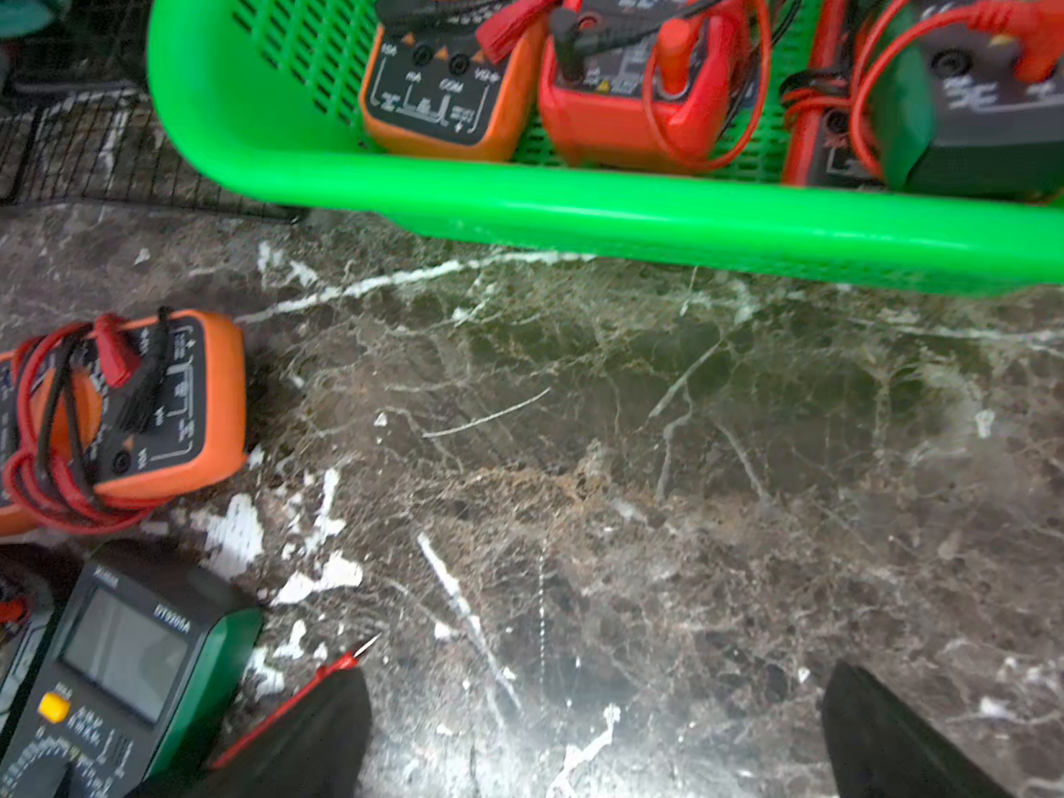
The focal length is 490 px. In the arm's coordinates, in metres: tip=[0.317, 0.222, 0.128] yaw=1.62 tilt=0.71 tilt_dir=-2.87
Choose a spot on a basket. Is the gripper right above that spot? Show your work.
Basket: pixel (255, 55)
Spot straight below the gripper: (646, 613)
Offset right in the image ≈ -0.145 m
Offset up in the image ≈ 0.202 m
Image right, in the arm's axes = (cos(yaw), sin(yaw)) = (cos(1.62), sin(1.62)) = (-0.049, 0.999)
Image up, in the arm's axes = (-sin(yaw), cos(yaw)) = (-0.999, -0.049)
Move = offset right * image right + offset up * image up = -0.145 * (-0.049, 0.999) + 0.202 * (-0.999, -0.049) = (-0.195, -0.155) m
Target = tip + move = (0.317, 0.222) + (-0.195, -0.155) = (0.122, 0.067) m
Distance to move = sqrt((-0.195)^2 + (-0.155)^2) = 0.249 m
Lined up (within 0.02 m)? 0.249 >= 0.02, so no
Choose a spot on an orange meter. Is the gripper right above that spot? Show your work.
Orange meter: pixel (140, 427)
Spot straight below the gripper: (646, 613)
Offset right in the image ≈ -0.220 m
Offset up in the image ≈ 0.072 m
Image right, in the arm's axes = (cos(yaw), sin(yaw)) = (cos(1.62), sin(1.62)) = (-0.049, 0.999)
Image up, in the arm's axes = (-sin(yaw), cos(yaw)) = (-0.999, -0.049)
Move = offset right * image right + offset up * image up = -0.220 * (-0.049, 0.999) + 0.072 * (-0.999, -0.049) = (-0.061, -0.223) m
Target = tip + move = (0.317, 0.222) + (-0.061, -0.223) = (0.256, -0.001) m
Distance to move = sqrt((-0.061)^2 + (-0.223)^2) = 0.231 m
Lined up (within 0.02 m)? 0.231 >= 0.02, so no
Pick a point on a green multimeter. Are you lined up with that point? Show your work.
Green multimeter: pixel (135, 685)
Spot straight below the gripper: (646, 613)
Offset right in the image ≈ -0.226 m
Offset up in the image ≈ -0.033 m
Image right, in the arm's axes = (cos(yaw), sin(yaw)) = (cos(1.62), sin(1.62)) = (-0.049, 0.999)
Image up, in the arm's axes = (-sin(yaw), cos(yaw)) = (-0.999, -0.049)
Move = offset right * image right + offset up * image up = -0.226 * (-0.049, 0.999) + (-0.033) * (-0.999, -0.049) = (0.044, -0.224) m
Target = tip + move = (0.317, 0.222) + (0.044, -0.224) = (0.361, -0.002) m
Distance to move = sqrt(0.044^2 + (-0.224)^2) = 0.228 m
Lined up (within 0.02 m)? 0.228 >= 0.02, so no
